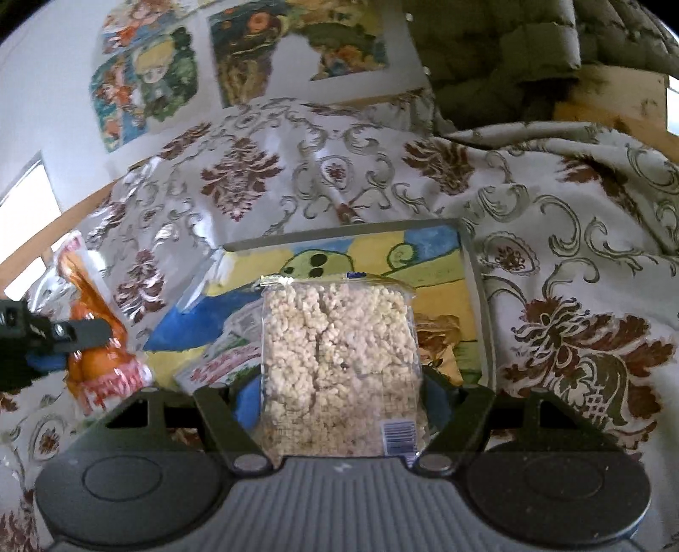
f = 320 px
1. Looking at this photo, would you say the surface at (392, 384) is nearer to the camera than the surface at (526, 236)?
yep
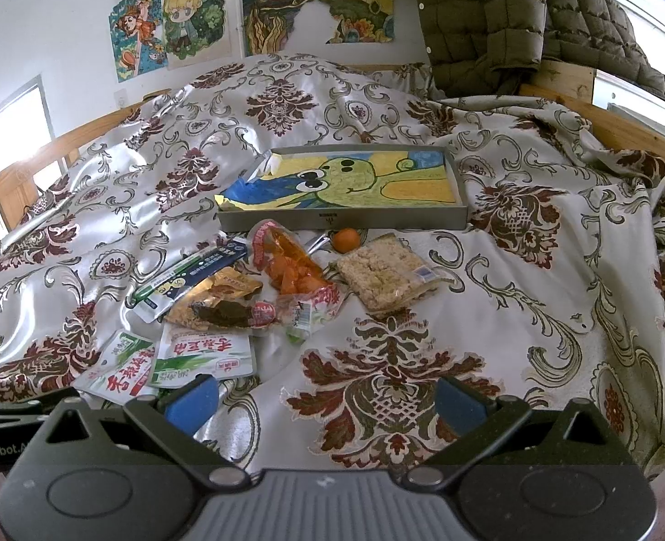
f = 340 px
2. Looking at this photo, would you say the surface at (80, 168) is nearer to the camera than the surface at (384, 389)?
nope
